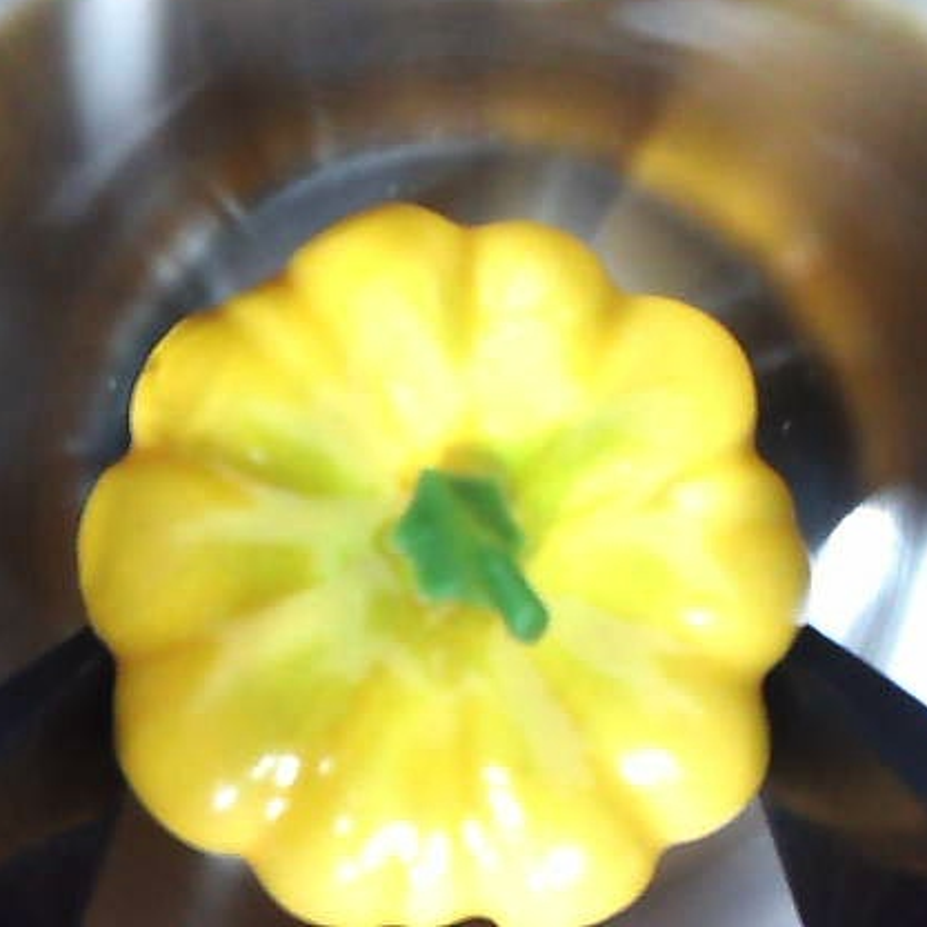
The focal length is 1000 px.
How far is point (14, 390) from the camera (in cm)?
14.1
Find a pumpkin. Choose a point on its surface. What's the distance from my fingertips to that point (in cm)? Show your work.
Where the fingertips would meet: pixel (443, 630), depth ≈ 12.3 cm
Pumpkin: pixel (441, 552), depth ≈ 8.6 cm
Ahead = object depth - fingertip depth = 8.6 - 12.3 = -3.7 cm
Right of the fingertips ≈ -0.1 cm
Down from the fingertips ≈ -1.6 cm
Straight-line distance = √(ahead² + right² + down²) = √((-3.7)² + (-0.1)² + (-1.6)²) = 4.0 cm
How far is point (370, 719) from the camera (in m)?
0.088
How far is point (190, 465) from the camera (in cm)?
9.6
